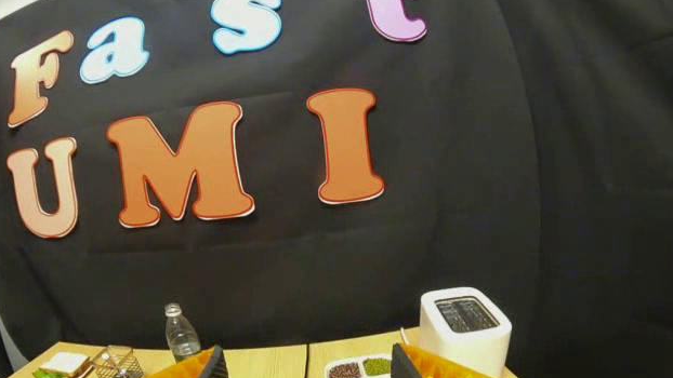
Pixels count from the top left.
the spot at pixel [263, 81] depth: 79.7 centimetres
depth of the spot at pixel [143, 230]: 76.8 centimetres
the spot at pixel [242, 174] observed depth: 80.1 centimetres
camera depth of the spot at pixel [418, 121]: 83.6 centimetres
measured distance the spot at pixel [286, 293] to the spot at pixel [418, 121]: 58.4 centimetres
